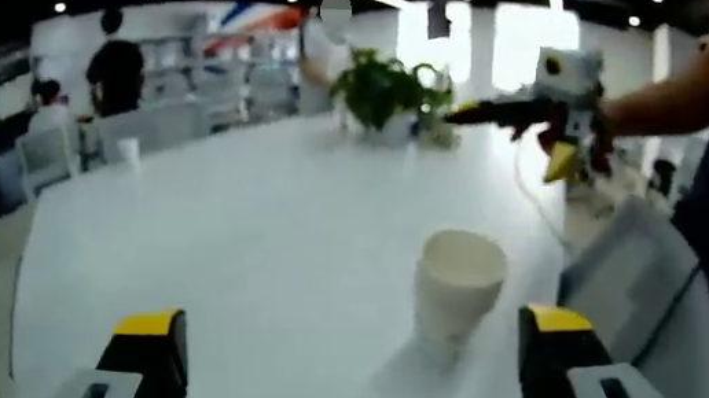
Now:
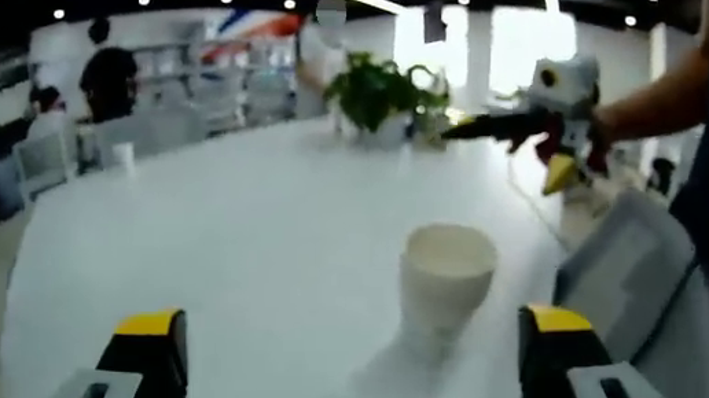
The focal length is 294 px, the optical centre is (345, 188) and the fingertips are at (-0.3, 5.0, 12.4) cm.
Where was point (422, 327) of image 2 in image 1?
[436, 334]
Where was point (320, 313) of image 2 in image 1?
[332, 316]
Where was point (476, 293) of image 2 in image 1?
[486, 300]
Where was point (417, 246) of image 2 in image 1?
[432, 254]
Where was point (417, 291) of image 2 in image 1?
[431, 298]
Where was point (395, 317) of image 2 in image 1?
[407, 321]
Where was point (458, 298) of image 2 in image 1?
[470, 306]
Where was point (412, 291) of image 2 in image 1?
[427, 298]
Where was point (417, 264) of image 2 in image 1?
[431, 271]
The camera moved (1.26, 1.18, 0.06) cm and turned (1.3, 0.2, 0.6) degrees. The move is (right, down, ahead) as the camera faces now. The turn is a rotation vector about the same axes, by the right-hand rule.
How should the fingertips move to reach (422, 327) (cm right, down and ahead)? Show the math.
Same point in image 1: (436, 334)
Lens distortion: too large to triangulate
Depth by eye ≈ 21.3 cm
Right of the camera ≈ 6.3 cm
Down from the camera ≈ 11.3 cm
From the fingertips = (right, down, depth) − fingertips = (6.3, 11.3, 21.3) − (-0.3, 5.0, 12.4) = (6.6, 6.3, 8.9) cm
If I closed now, would that point be between the fingertips? no
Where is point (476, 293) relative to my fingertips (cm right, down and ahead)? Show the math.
Same point in image 1: (486, 300)
Lens distortion: too large to triangulate
Depth by eye ≈ 18.4 cm
Right of the camera ≈ 9.2 cm
Down from the camera ≈ 7.4 cm
From the fingertips = (right, down, depth) − fingertips = (9.2, 7.4, 18.4) − (-0.3, 5.0, 12.4) = (9.5, 2.4, 6.0) cm
If I closed now, would that point be between the fingertips? no
